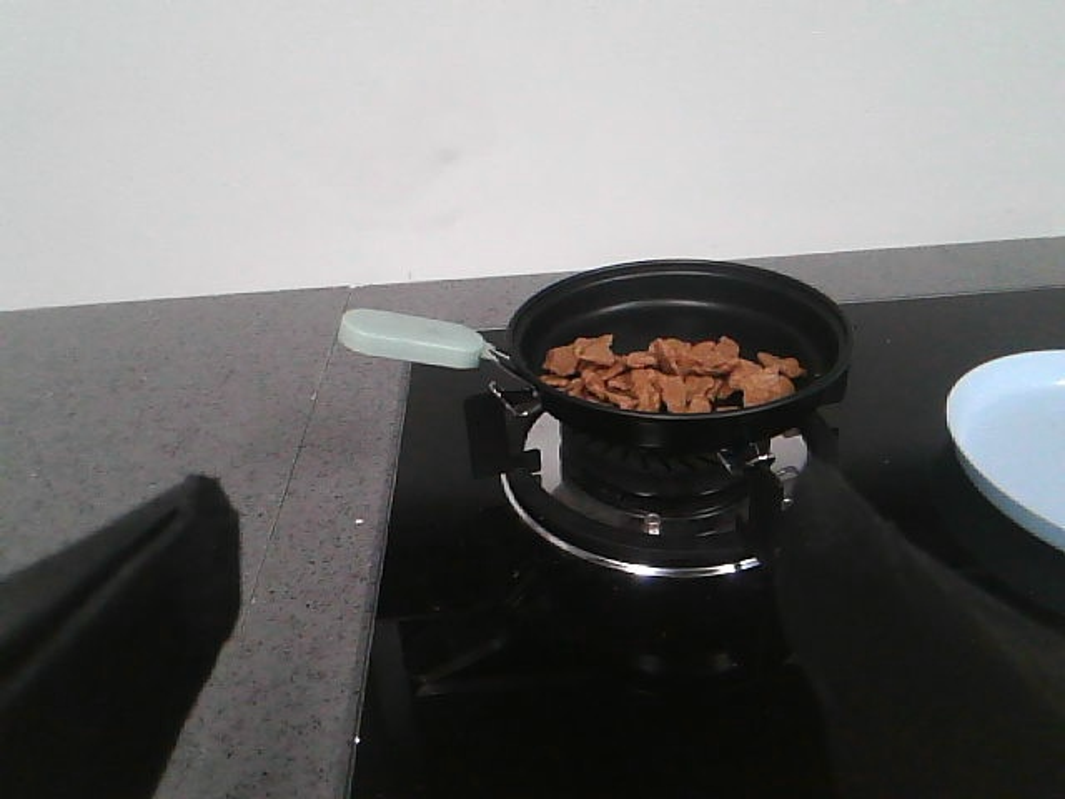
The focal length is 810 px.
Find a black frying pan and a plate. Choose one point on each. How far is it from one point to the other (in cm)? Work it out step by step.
Black frying pan: pixel (693, 300), depth ≈ 47.0 cm
Plate: pixel (1007, 406), depth ≈ 45.4 cm
Gap across the image ≈ 18.0 cm
Depth gap = 47.0 - 45.4 = 1.6 cm
Total distance = sqrt(gap across the image^2 + depth gap^2) = sqrt(18.0^2 + 1.6^2) = 18.1 cm
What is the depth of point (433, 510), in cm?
42.6
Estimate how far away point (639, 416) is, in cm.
33.5
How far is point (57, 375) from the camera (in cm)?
58.4
